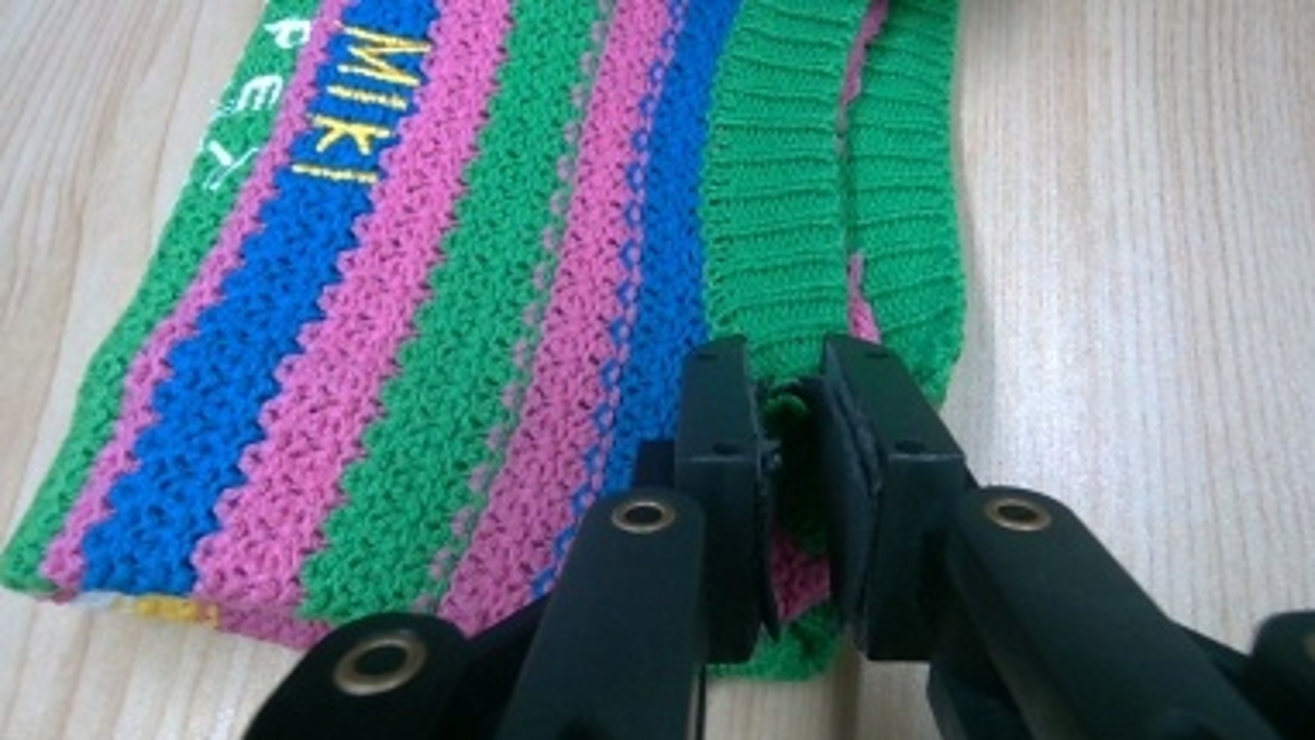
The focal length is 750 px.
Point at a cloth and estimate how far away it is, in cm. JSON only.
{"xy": [518, 194], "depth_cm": 11.9}
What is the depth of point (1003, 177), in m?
0.134
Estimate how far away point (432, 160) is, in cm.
12.2
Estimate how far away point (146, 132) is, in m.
0.165
